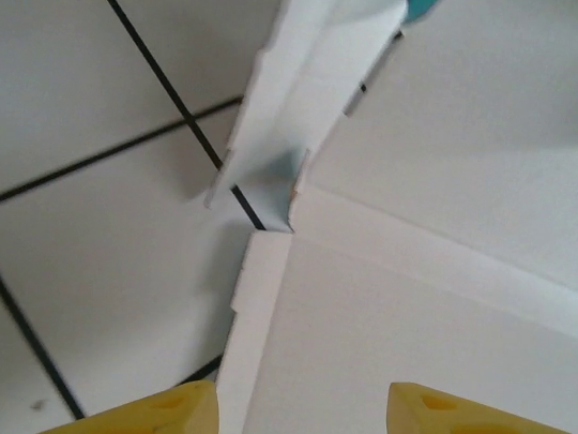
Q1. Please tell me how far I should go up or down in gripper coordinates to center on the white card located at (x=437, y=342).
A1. 6.3 centimeters down.

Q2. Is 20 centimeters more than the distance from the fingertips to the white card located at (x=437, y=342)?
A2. Yes.

